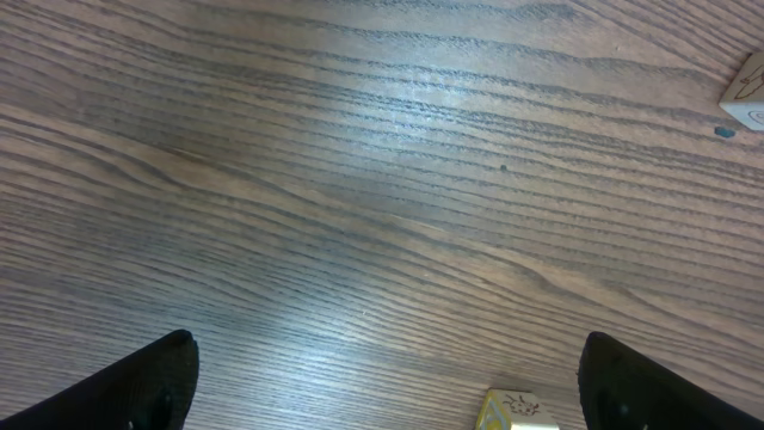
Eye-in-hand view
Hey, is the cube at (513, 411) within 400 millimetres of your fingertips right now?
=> yes
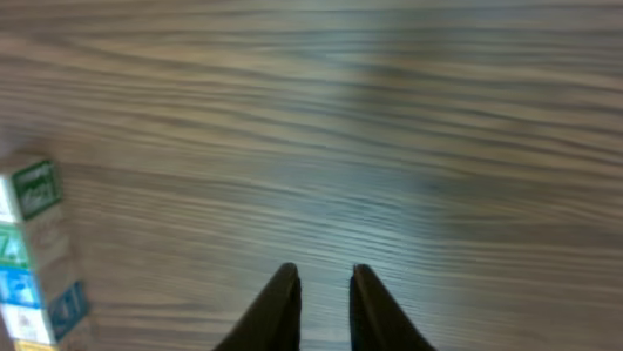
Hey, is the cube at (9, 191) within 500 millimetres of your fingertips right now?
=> yes
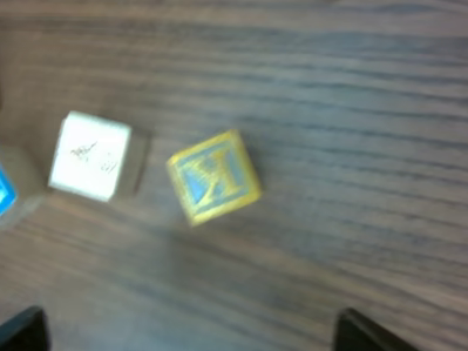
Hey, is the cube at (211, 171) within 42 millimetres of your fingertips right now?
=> no
